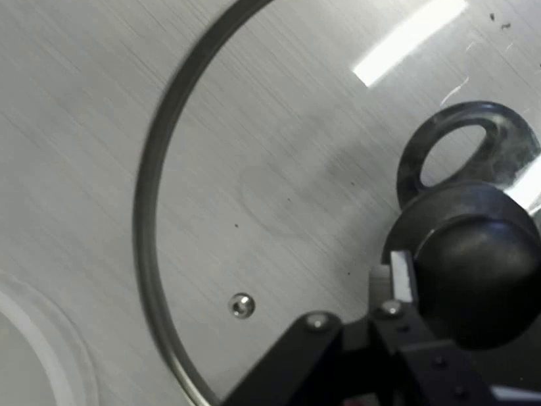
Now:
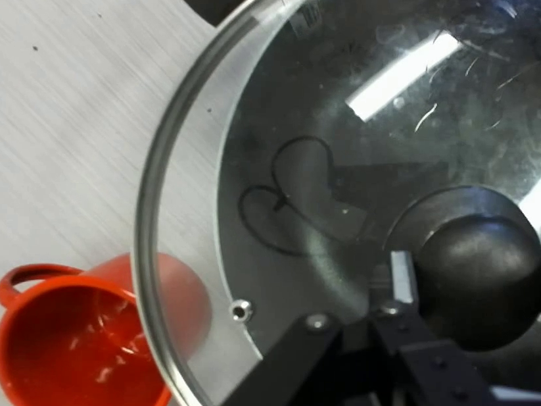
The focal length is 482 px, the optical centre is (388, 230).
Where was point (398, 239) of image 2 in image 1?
moved
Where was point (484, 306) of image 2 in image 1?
moved
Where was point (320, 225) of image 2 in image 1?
hidden
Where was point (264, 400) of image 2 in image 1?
on the gripper
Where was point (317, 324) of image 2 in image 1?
on the gripper
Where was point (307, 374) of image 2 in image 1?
on the gripper
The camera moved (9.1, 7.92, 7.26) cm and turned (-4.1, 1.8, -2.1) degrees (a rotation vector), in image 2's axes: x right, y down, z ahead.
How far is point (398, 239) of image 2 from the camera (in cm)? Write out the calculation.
Match in image 1: it moved, so can't triangulate
Estimated depth ≈ 17.6 cm
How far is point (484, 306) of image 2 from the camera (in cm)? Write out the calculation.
Match in image 1: it moved, so can't triangulate
Estimated depth ≈ 15.7 cm
